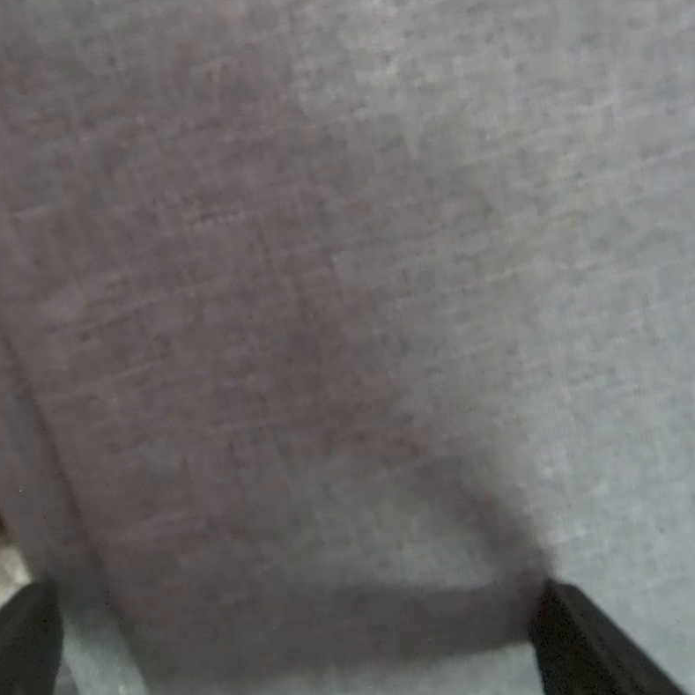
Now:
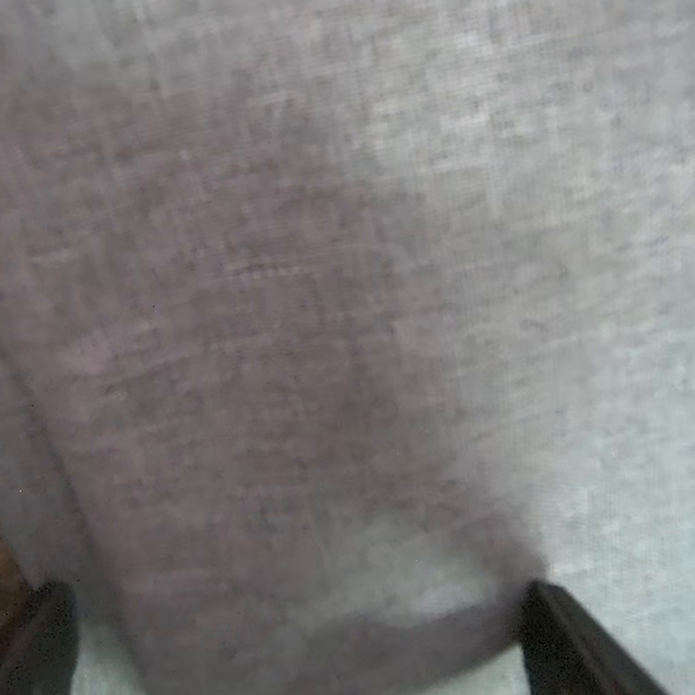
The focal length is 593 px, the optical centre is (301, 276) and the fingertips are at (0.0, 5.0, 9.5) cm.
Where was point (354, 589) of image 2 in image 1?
[326, 528]
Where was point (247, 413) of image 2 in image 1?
[210, 353]
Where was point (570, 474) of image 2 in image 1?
[538, 423]
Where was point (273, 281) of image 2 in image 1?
[223, 227]
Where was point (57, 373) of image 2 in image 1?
[38, 324]
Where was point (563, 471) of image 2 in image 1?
[529, 418]
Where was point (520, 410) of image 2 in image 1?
[467, 346]
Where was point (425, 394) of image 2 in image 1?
[368, 324]
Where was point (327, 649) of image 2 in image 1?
[306, 595]
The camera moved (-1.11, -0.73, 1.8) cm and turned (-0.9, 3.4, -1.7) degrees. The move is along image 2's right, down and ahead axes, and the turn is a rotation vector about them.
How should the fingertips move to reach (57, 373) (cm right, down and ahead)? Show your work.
Match in image 1: (38, 324)
Lens distortion: small
With the camera's turn undone = (38, 324) rotated by (0.9, -3.4, 1.7) degrees = (-6, 307)
Parallax in y = 307 - 373 = -66 px
Pixels from centre = 307 - 276 = 31 px
Depth = (focal length * move down - pixels from centre * move ahead) / parallax = (593 * (-0.73) - 31 * 1.8) / (-66) = (-432.89 - 55.8) / (-66) = -488.69 / (-66) = 7.4 cm
Right of the camera = (x - centre x) * depth / focal length = (57 - 301) * 7.4 / 593 = -3.0 cm
Down from the camera = (y - centre y) * depth / focal length = (373 - 276) * 7.4 / 593 = 1.2 cm
From the fingertips = (right, down, depth) - fingertips = (-3.0, 1.2, 7.4) - (0.0, 5.0, 9.5) = (-3.0, -3.8, -2.1) cm
If I closed now, would that point be between the fingertips? no
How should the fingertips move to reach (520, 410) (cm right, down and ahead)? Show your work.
Match in image 1: (467, 346)
Lens distortion: small
With the camera's turn undone = (467, 346) rotated by (0.9, -3.4, 1.7) degrees = (427, 340)
Parallax in x = 427 - 520 = -93 px
Pixels from centre = 427 - 301 = 126 px
Depth = (focal length * move right - pixels from centre * move ahead) / parallax = (593 * (-1.11) - 126 * 1.8) / (-93) = (-658.23 - 226.8) / (-93) = -885.03 / (-93) = 9.5 cm
Right of the camera ≈ 3.5 cm
Down from the camera ≈ 2.0 cm
From the fingertips = (right, down, depth) - fingertips = (3.5, 2.0, 9.5) - (0.0, 5.0, 9.5) = (3.5, -3.0, 0.0) cm
If I closed now, would that point be between the fingertips? no
